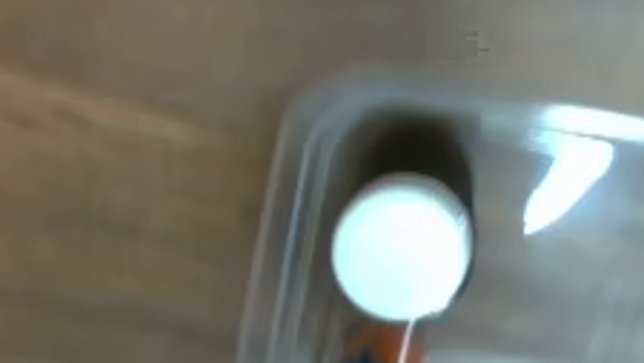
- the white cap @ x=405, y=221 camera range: 19.7 cm
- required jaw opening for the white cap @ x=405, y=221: 3.0 cm
